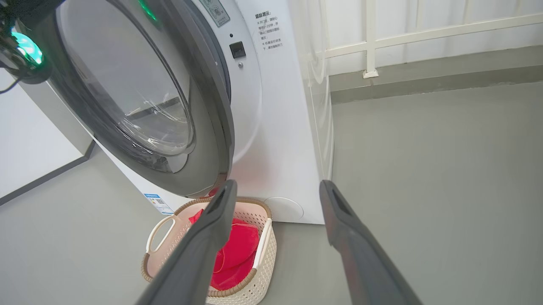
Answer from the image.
So how far away from us is the small blue label at [158, 203] in this picture?
A. 43 in B. 63 in C. 92 in D. 29 in
Answer: D
depth of the white railing at [369, 42]
A. 25 in B. 42 in C. 69 in D. 15 in
Answer: B
From this vantage point, how far off is the surface at [283, 246]?
A. 12 in B. 23 in
Answer: B
What is the range offset of the surface at [454, 59] behind the surface at [347, 191]?
A. 40 in B. 14 in C. 24 in
Answer: B
Work out whether the surface at [380, 235] or the surface at [95, 194] is the more distant one.
A. the surface at [380, 235] B. the surface at [95, 194]
Answer: B
Along the viewing direction, how far away is the surface at [373, 107]?
A. 18 in B. 40 in C. 27 in
Answer: B
What's the distance between the white railing at [369, 42] and the surface at [347, 191]?
A. 20 in B. 34 in C. 57 in D. 95 in
Answer: B
Length of the straight line joining the small blue label at [158, 203] and the surface at [421, 270]?
A. 66 in B. 95 in C. 45 in D. 31 in
Answer: D
